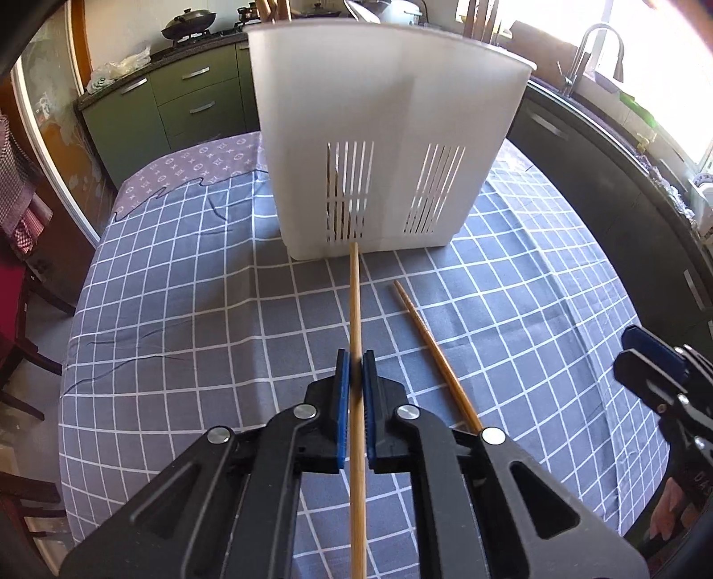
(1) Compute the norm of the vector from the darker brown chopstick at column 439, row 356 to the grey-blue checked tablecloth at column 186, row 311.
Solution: 17.8 centimetres
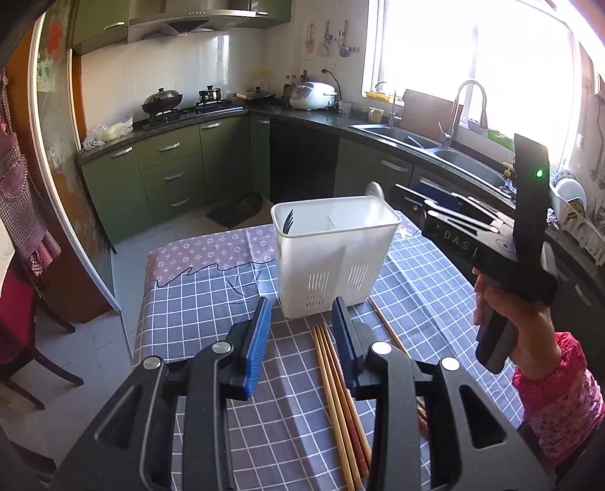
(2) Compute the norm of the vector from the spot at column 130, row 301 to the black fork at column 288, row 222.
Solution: 136.8 centimetres
